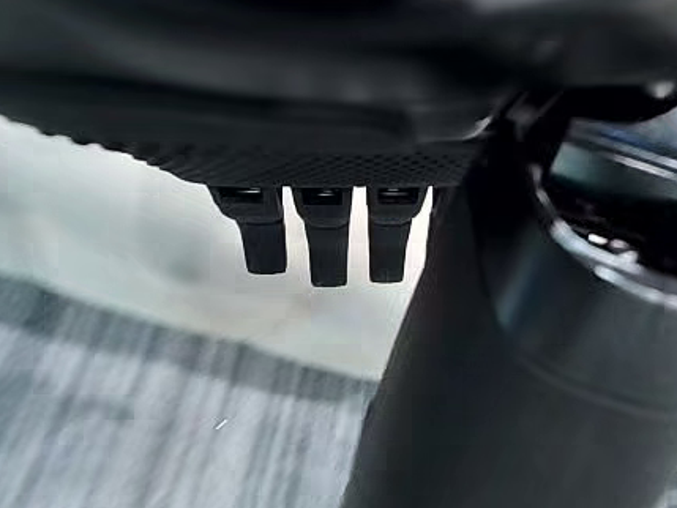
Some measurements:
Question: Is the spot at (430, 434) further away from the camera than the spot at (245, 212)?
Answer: No

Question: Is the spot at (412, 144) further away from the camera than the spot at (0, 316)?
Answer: No

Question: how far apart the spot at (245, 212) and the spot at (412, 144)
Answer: Approximately 78 mm

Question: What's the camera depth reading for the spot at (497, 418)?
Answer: Approximately 59 mm

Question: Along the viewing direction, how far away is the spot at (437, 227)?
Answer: Approximately 70 mm

